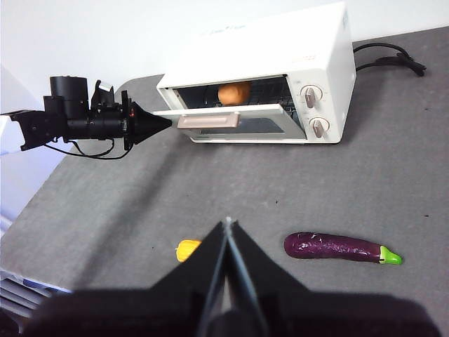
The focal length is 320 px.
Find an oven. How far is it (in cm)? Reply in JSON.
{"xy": [280, 42], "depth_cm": 58.7}
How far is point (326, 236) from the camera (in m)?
0.499
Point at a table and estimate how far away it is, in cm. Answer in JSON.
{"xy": [393, 183], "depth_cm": 55.1}
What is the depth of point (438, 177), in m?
0.529
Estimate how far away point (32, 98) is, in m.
1.454
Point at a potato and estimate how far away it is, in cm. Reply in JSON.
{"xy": [235, 93], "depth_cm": 63.4}
